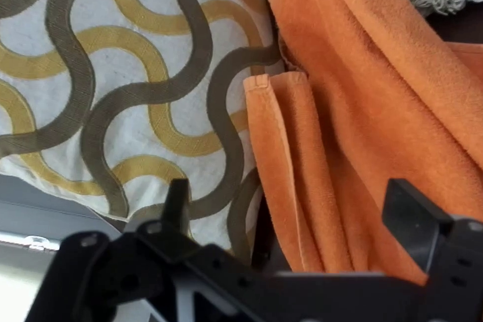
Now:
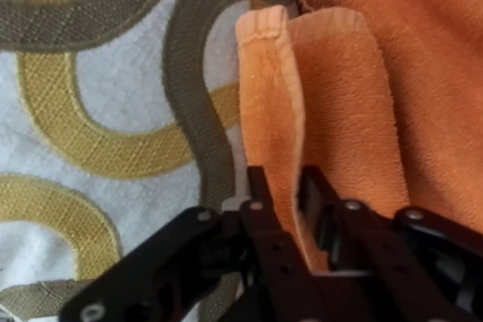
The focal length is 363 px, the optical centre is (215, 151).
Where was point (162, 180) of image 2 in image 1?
[208, 157]
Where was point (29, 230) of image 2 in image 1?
[151, 179]
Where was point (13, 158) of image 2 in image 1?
[145, 148]
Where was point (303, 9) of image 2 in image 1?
[286, 63]
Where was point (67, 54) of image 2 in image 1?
[166, 103]
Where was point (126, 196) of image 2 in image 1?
[192, 164]
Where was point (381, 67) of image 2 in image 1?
[311, 100]
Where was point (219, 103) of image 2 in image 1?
[234, 120]
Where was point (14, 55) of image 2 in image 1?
[146, 105]
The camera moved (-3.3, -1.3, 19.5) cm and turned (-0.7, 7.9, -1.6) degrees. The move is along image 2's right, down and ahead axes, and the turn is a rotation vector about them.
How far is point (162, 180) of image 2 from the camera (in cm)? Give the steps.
Same point in image 1: (208, 157)
Lens distortion: small
Corrected for the turn = (208, 157) rotated by (0.7, -7.9, 1.6) degrees = (157, 152)
Parallax in y = 152 - 180 = -28 px
Pixels from centre = 152 - 151 = 1 px
Depth = (focal length * move down - pixels from centre * move ahead) / parallax = (363 * (-1.3) - 1 * 19.5) / (-28) = (-471.9 - 19.5) / (-28) = -491.4 / (-28) = 17.6 cm
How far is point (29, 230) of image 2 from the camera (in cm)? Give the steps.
Same point in image 1: (151, 179)
Lens distortion: small
Corrected for the turn = (151, 179) rotated by (0.7, -7.9, 1.6) degrees = (97, 173)
Parallax in x = 97 - 29 = 68 px
Pixels from centre = 97 - 215 = -118 px
Depth = (focal length * move right - pixels from centre * move ahead) / parallax = (363 * (-3.3) - (-118) * 19.5) / 68 = (-1197.9 - (-2301)) / 68 = 1103.1 / 68 = 16.2 cm
